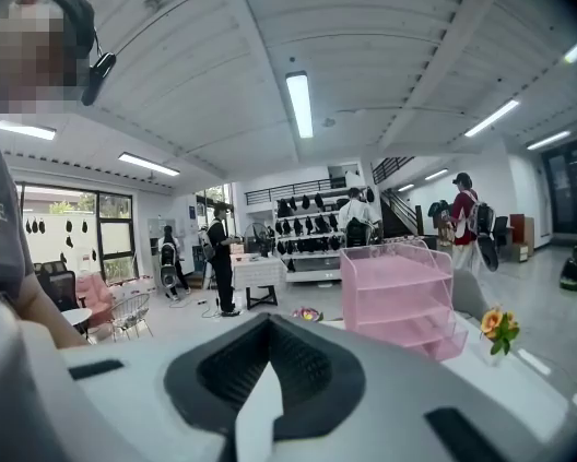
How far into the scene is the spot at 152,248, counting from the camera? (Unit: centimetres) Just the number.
312.4
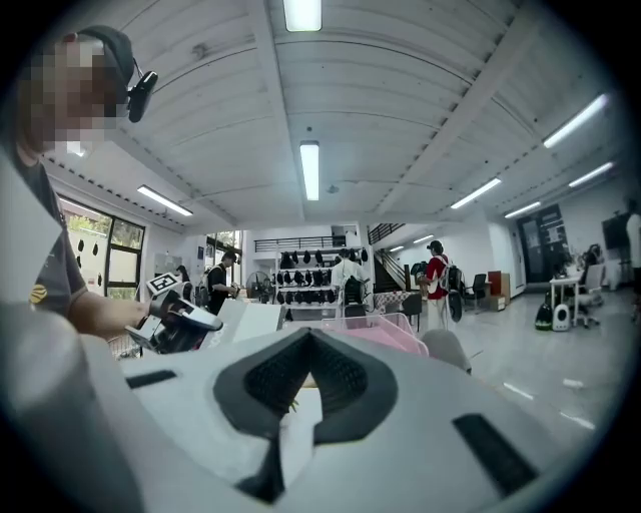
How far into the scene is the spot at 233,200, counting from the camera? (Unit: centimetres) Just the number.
287.1
